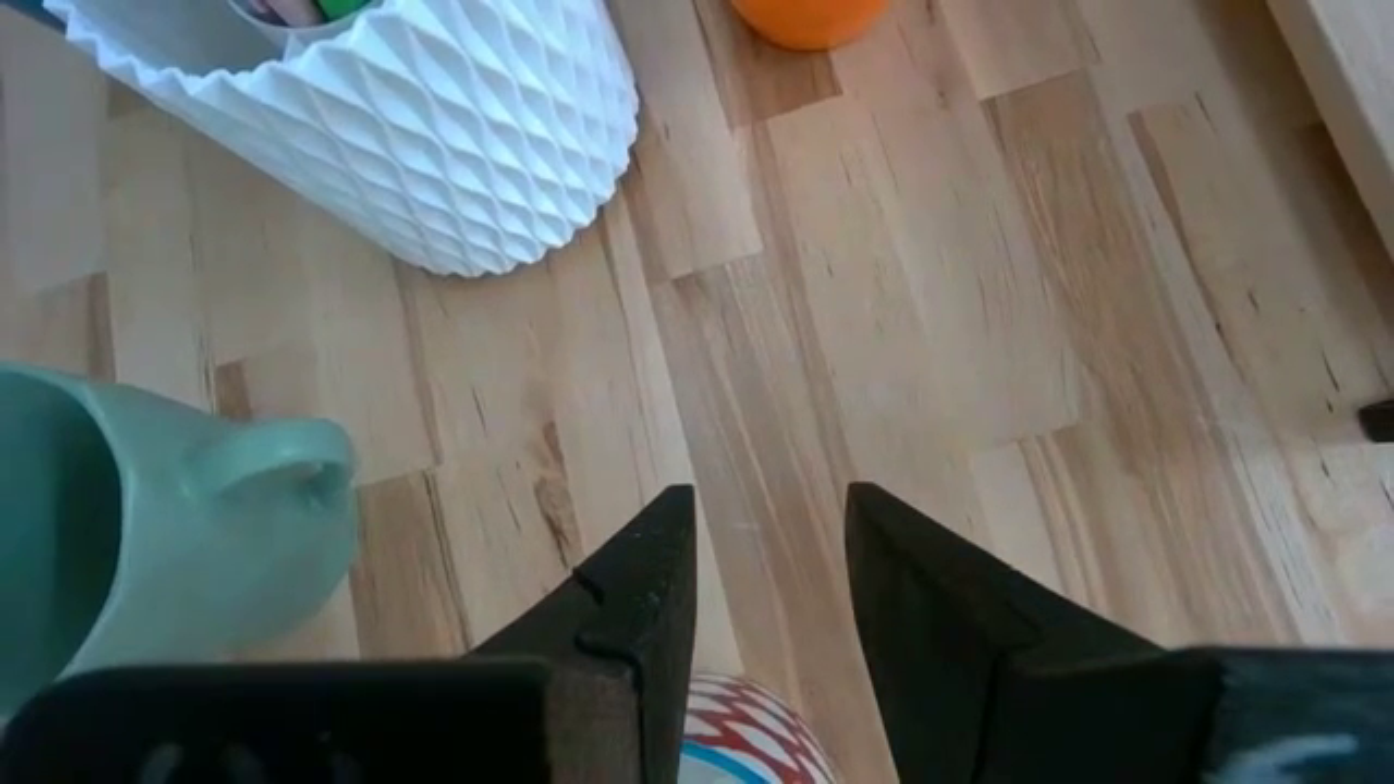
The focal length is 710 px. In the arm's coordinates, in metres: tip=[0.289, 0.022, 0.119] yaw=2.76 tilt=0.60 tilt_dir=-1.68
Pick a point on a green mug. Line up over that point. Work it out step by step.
Green mug: at (181, 510)
Spot straight below the gripper: (813, 532)
Gap right in the picture ≈ -0.152 m
Gap up in the picture ≈ 0.003 m
Picture right, in the arm's axes = (cos(yaw), sin(yaw)) = (cos(2.76), sin(2.76)) = (-0.928, 0.372)
Picture up, in the arm's axes = (-sin(yaw), cos(yaw)) = (-0.372, -0.928)
Move = gap right × picture right + gap up × picture up = -0.152 × (-0.928, 0.372) + 0.003 × (-0.372, -0.928) = (0.140, -0.059) m
New position = tip + move = (0.289, 0.022) + (0.140, -0.059) = (0.429, -0.037) m
Length of the move = √(0.140² + (-0.059)²) = 0.152 m
Already lined up (within 0.02 m)? 0.152 ≥ 0.02, so no
